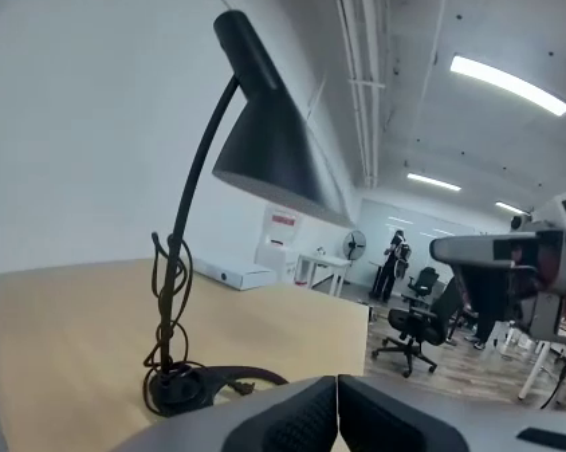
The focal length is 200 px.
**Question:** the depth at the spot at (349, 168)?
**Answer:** Looks like 173.5 inches.

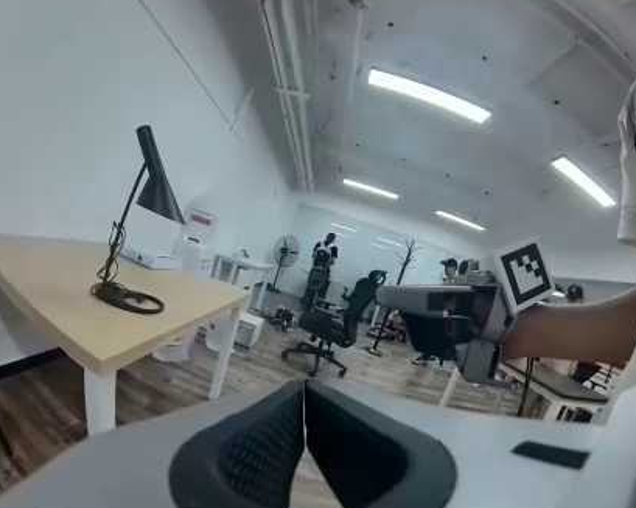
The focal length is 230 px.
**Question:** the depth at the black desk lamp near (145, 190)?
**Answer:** Looks like 20.7 inches.

